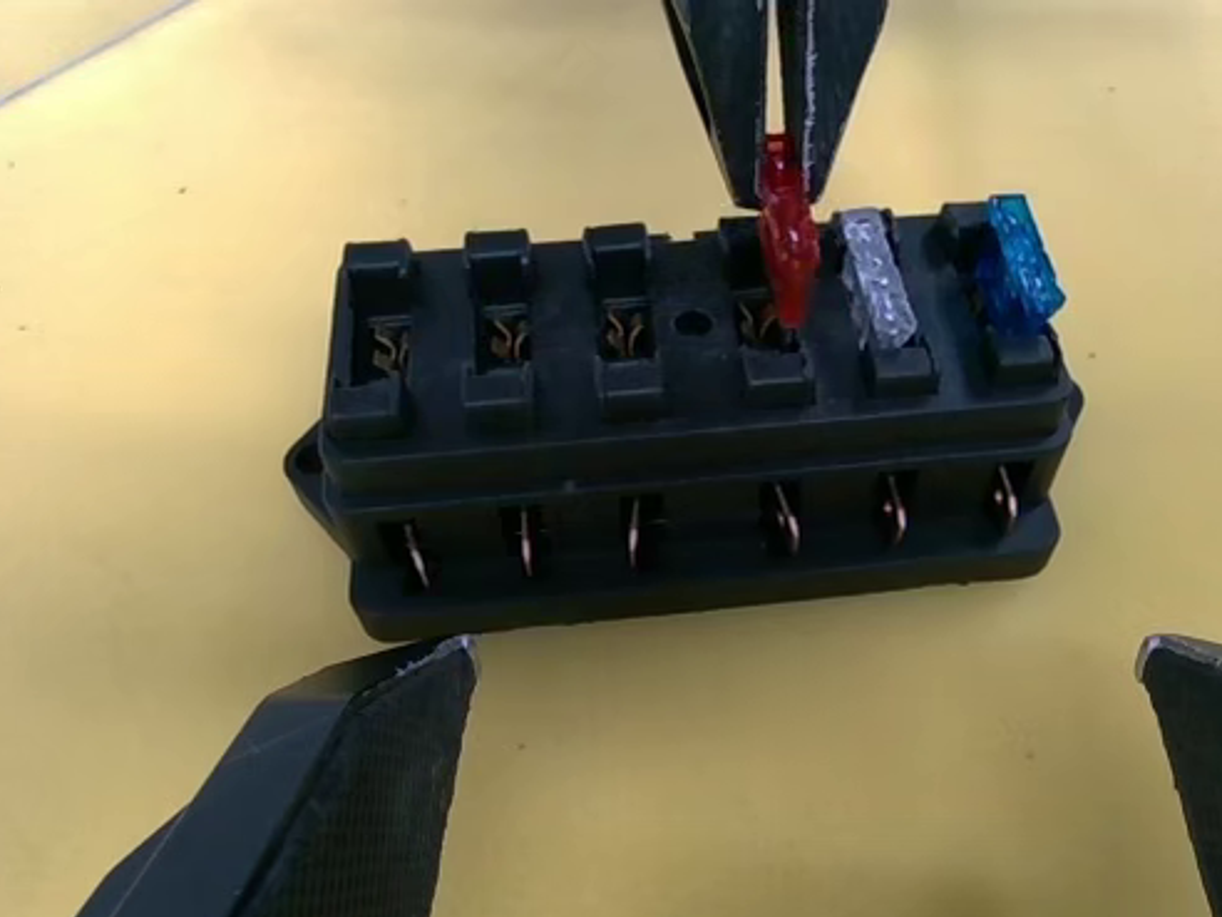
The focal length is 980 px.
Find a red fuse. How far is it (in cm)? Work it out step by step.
Position in the image: (788, 239)
Edge pixels: (768, 134), (805, 320)
Size in pixels = sqrt((805 - 768)**2 + (320 - 134)**2) = 190 px
Physical size ~ 2.2 cm
Depth = focal length * physical size / size in pixels = 980 * 2.2 / 190 = 11.3 cm
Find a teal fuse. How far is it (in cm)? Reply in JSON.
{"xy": [1014, 264], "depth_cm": 11.9}
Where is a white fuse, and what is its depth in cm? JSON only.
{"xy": [868, 279], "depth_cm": 12.3}
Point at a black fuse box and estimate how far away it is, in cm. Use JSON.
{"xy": [681, 436], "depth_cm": 11.6}
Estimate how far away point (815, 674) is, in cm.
13.3
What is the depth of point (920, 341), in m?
0.121
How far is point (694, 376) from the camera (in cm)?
12.0
